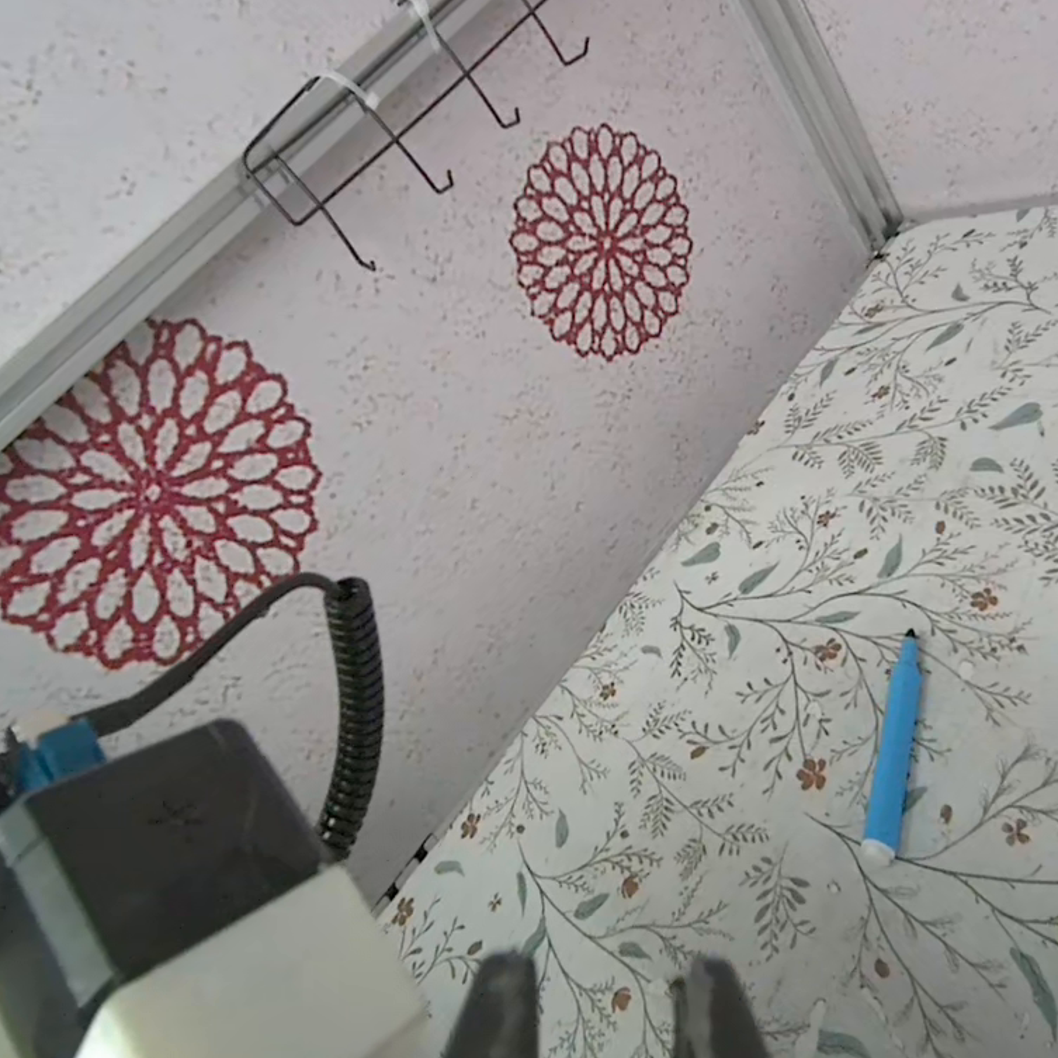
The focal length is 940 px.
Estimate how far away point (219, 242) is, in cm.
56.8
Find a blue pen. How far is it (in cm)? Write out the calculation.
Location: (895, 742)
Edges: (876, 868), (915, 635)
Size in pixels = √((915 - 876)² + (868 - 635)²) = 236 px
Actual size ≈ 11.7 cm
Depth = focal length × actual size / size in pixels = 940 × 11.7 / 236 = 46.6 cm
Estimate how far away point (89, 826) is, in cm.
10.5
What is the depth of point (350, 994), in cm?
10.4
